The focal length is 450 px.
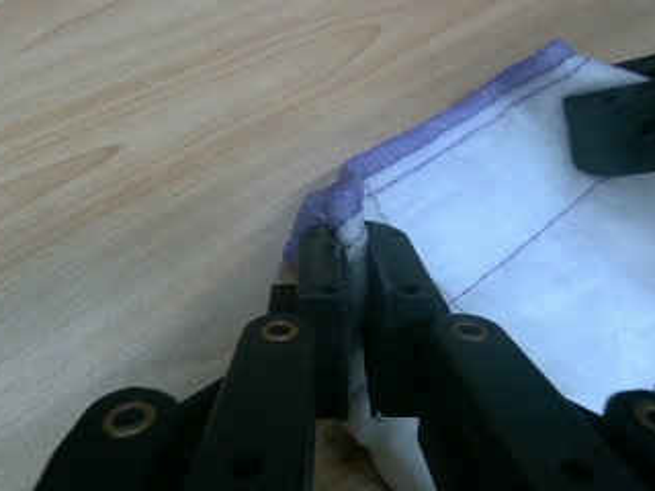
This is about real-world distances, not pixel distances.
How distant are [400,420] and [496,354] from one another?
0.088ft

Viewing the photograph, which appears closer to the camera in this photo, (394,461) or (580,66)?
(394,461)

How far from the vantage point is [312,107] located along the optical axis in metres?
0.139

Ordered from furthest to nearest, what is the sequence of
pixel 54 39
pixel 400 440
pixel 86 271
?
pixel 54 39 > pixel 86 271 > pixel 400 440

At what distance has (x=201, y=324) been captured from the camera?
10.6cm

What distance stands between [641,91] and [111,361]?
0.134 meters

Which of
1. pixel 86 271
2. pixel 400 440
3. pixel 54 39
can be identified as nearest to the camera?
pixel 400 440

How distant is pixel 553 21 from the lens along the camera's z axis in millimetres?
174

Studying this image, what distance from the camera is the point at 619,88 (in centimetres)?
10.5

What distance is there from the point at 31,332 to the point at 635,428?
115 millimetres

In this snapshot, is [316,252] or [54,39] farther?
[54,39]

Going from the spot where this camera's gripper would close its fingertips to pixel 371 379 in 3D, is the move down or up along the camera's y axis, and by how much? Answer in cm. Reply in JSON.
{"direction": "down", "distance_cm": 2.2}

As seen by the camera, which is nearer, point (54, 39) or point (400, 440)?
point (400, 440)

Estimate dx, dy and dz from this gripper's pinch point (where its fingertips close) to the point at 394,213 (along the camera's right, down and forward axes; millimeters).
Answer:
(11, -10, -6)

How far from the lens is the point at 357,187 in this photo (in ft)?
0.330

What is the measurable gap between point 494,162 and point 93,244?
106 millimetres

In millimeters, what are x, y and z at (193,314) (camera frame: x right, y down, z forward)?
(-33, 17, 107)

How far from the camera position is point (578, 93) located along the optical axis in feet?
0.366

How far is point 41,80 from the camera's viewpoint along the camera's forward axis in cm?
12.8

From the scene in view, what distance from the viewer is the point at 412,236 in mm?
105

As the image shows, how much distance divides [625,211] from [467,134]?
4.6 cm

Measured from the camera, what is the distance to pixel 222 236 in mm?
116

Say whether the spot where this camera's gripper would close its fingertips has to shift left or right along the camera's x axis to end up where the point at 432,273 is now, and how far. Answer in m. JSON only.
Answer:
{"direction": "right", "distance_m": 0.019}

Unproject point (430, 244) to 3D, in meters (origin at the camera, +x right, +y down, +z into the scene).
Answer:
(0.024, 0.000, 0.105)

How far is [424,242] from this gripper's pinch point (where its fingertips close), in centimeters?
1.9

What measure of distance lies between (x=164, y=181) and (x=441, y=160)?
0.245ft

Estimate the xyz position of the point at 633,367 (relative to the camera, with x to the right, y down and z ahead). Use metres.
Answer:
(0.065, 0.026, 0.097)
